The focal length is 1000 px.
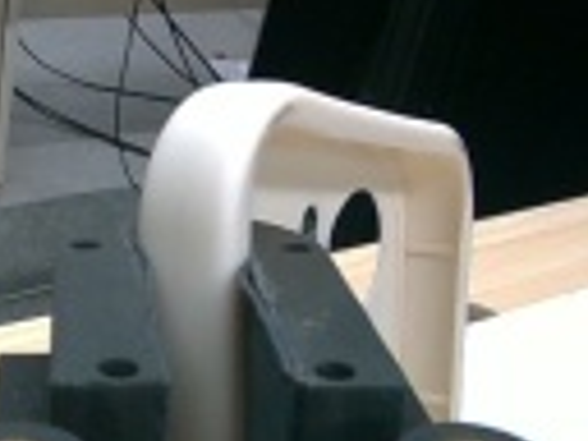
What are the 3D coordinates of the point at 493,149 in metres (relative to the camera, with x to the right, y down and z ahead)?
(0.279, -0.103, 1.529)

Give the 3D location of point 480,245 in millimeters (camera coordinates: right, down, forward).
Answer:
(111, 16, 651)

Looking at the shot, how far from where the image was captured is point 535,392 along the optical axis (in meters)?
0.478

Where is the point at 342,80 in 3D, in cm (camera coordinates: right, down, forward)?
(6.8, -22.1, 162.5)

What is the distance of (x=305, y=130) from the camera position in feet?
0.450

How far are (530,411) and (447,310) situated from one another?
28.6 cm

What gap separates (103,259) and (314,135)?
47 millimetres

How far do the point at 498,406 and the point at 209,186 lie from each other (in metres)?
0.381

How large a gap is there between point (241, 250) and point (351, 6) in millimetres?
1496

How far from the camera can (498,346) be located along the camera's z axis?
1.658ft

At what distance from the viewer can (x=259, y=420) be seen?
9.0 centimetres

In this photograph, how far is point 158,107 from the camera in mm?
2239

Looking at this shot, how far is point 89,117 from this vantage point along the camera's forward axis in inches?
84.34

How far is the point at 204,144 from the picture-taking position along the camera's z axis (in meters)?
0.107

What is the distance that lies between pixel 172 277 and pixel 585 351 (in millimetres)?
448

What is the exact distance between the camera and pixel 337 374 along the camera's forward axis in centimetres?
8.3

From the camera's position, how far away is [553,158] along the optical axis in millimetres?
1456

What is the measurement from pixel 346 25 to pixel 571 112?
1.172 feet
